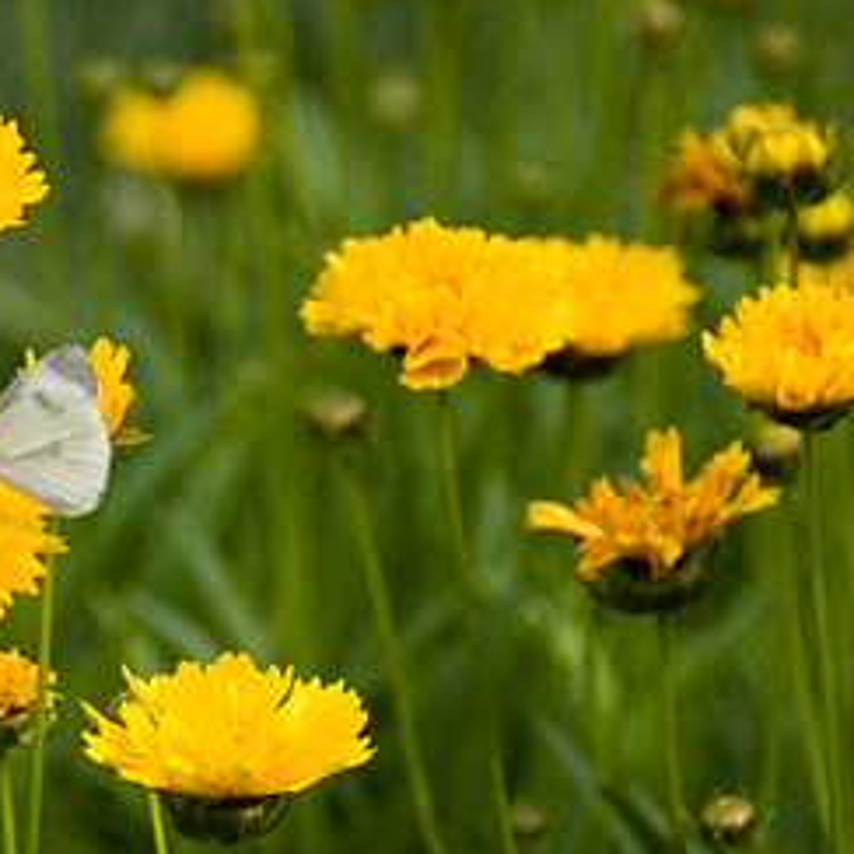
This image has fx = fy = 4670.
Q: what depth is the white butterfly at (x=50, y=435) at
I need it in millimeters. Roughly is fine. Return JSON.
A: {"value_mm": 794}
